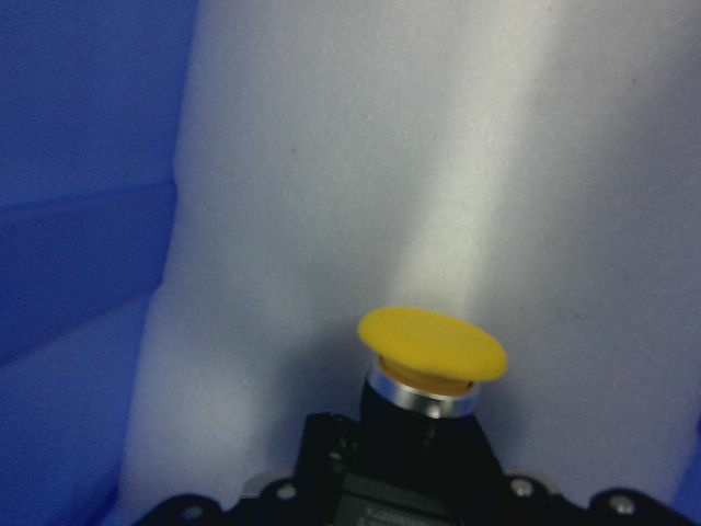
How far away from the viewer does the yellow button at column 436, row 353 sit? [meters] 0.143 m
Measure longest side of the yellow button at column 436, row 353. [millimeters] 44 mm
